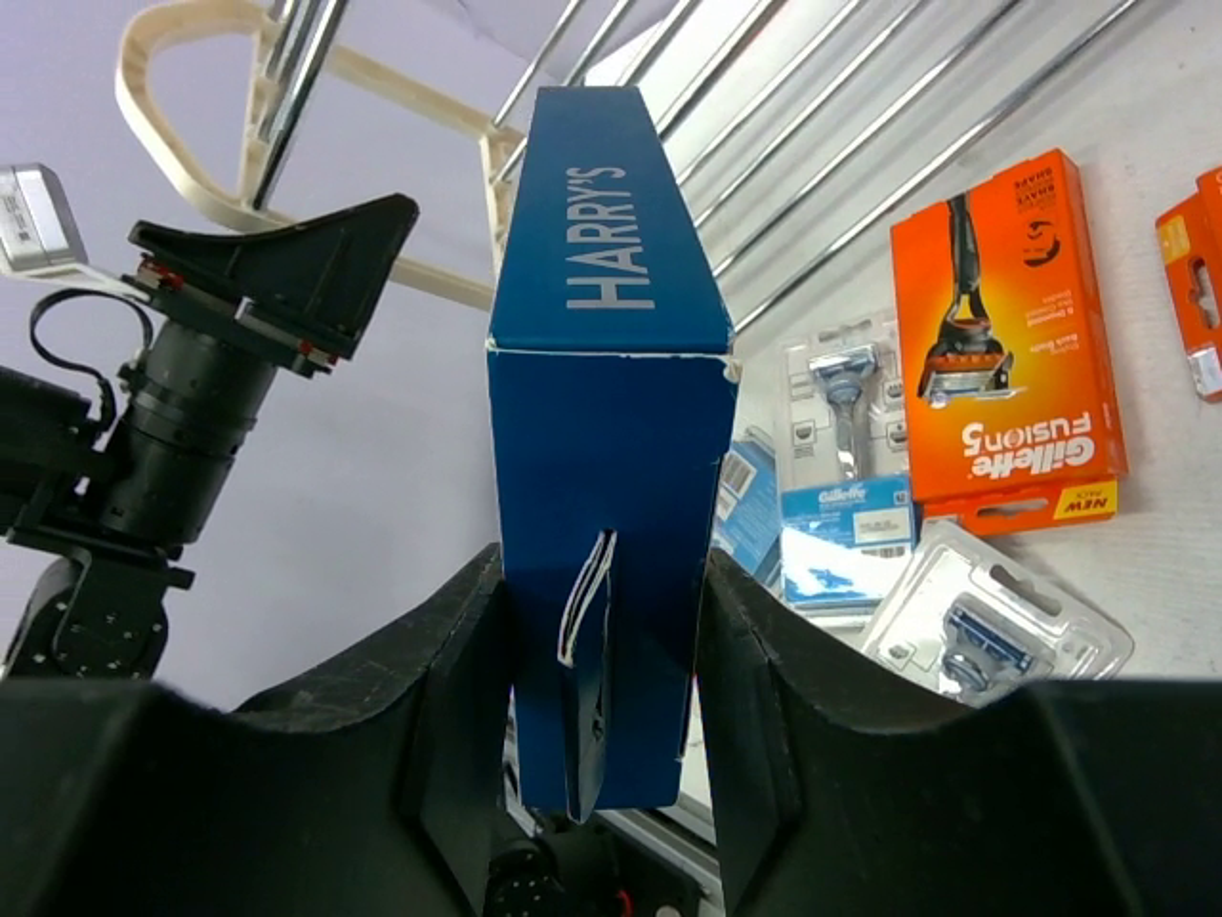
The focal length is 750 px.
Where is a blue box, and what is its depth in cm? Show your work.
Location: (613, 371)
Endpoints: (496, 452), (728, 442)
Apparent size = sqrt((728 - 496)^2 + (452 - 442)^2) = 232 px
Actual size ≈ 3.2 cm
Distance from the camera = focal length * actual size / apparent size = 750 * 3.2 / 232 = 10.3 cm
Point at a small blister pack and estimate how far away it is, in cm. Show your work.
Location: (842, 434)
Endpoints: (838, 327), (851, 625)
Apparent size = sqrt((851 - 838)^2 + (625 - 327)^2) = 298 px
Actual size ≈ 19.5 cm
Distance from the camera = focal length * actual size / apparent size = 750 * 19.5 / 298 = 49.1 cm
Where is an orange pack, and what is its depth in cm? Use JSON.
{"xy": [1016, 440], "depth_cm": 37.9}
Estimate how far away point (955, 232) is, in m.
0.425
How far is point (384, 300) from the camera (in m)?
0.773
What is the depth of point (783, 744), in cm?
6.1
